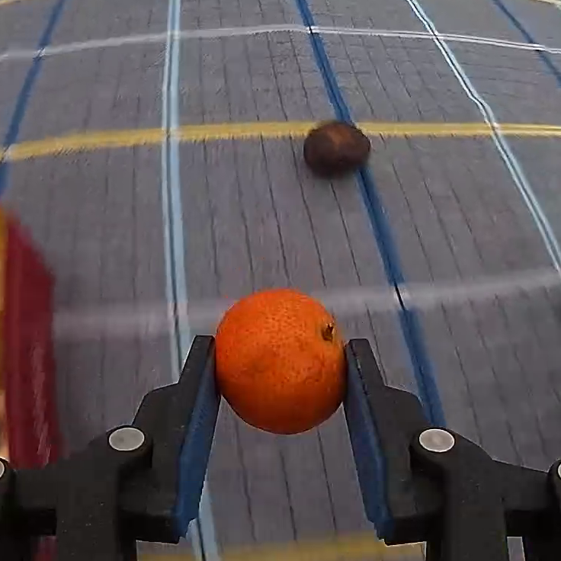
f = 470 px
Input: Would the lens need a longer focus distance for the dark brown wrinkled fruit at (336, 148) than for the orange mandarin at (281, 361)?
a) yes
b) no
Output: a
Input: Rebuilding this photo as paper cutout layers, should the orange mandarin at (281, 361) be placed in front of the dark brown wrinkled fruit at (336, 148)?
a) no
b) yes
Output: b
